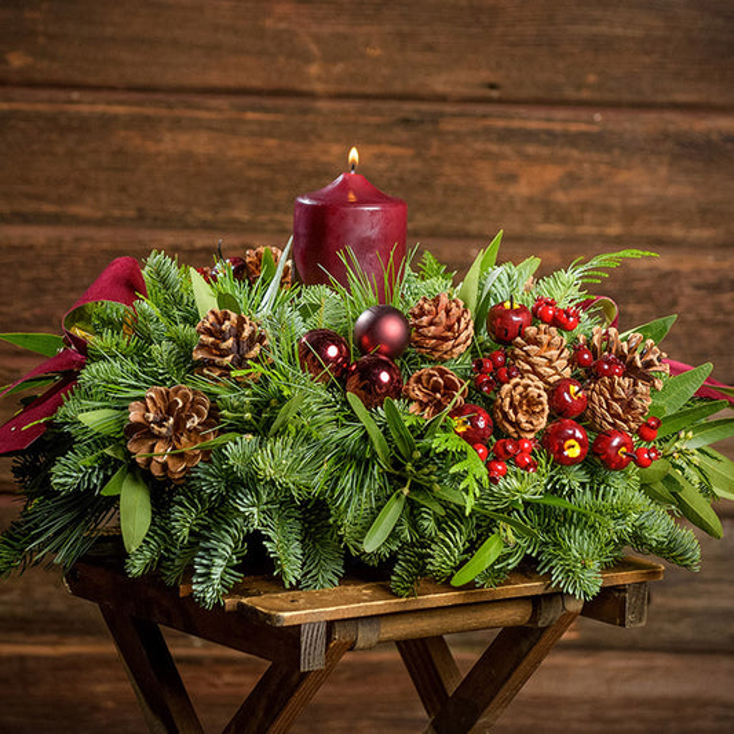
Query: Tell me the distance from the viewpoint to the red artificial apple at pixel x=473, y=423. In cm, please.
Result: About 101.5 centimetres
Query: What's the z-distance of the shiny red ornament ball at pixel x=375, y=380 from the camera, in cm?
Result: About 101.6 centimetres
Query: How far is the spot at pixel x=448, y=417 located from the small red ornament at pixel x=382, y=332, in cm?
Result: About 7.1 centimetres
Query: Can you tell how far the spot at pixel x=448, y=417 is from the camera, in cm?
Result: About 102.2 centimetres
